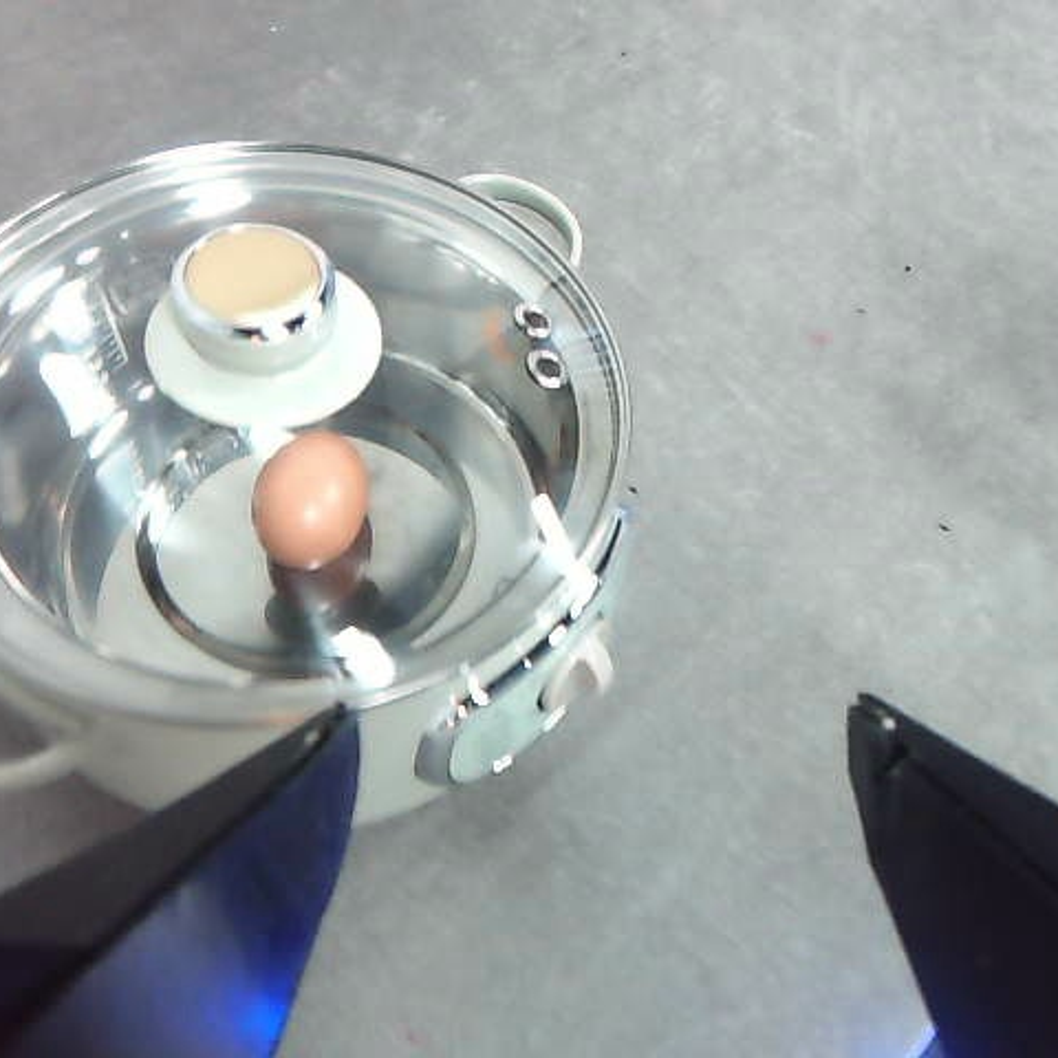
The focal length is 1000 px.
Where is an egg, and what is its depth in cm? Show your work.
Position in the image: (314, 483)
Edge pixels: (258, 536), (365, 465)
Apparent size = √((365 - 258)² + (536 - 465)²) = 128 px
Real size ≈ 4.8 cm
Distance from the camera = focal length · real size / apparent size = 1000 · 4.8 / 128 = 37.5 cm
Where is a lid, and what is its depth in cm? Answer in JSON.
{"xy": [69, 483], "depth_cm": 38.2}
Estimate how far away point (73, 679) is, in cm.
28.5
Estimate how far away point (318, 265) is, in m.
0.302
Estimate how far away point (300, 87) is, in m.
0.616
